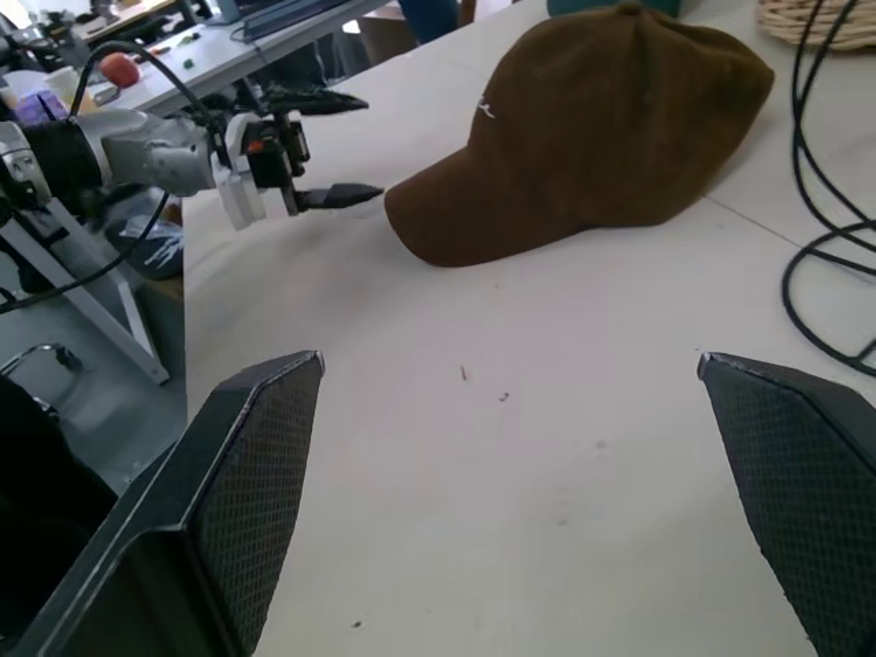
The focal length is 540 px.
In the real world, how wide is the cap?
1) 333 millimeters
2) 217 millimeters
2) 217 millimeters
What's the camera depth reading for the cap?
1) 749 millimeters
2) 362 millimeters
2) 362 millimeters
